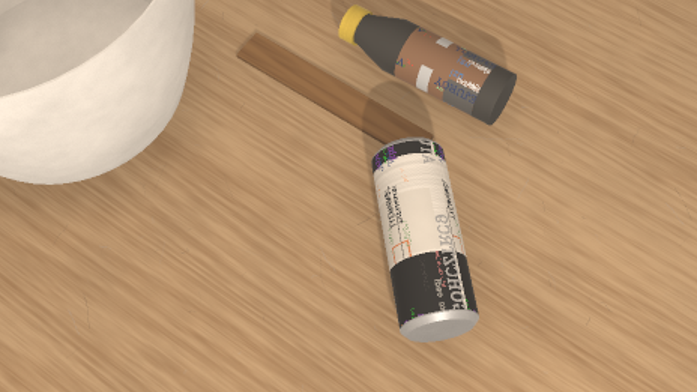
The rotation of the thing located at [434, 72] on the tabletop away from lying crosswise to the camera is 33°.
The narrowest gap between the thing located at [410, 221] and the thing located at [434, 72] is 0.042 m.
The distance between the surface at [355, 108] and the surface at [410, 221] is 0.132 m.
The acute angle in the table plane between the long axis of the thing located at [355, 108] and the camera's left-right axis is 35°.
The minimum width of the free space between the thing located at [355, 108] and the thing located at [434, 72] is 0.024 m.
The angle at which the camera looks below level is 65°.
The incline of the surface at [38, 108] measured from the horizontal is 87°.
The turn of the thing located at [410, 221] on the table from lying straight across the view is 82°.
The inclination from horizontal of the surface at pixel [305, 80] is 0°.
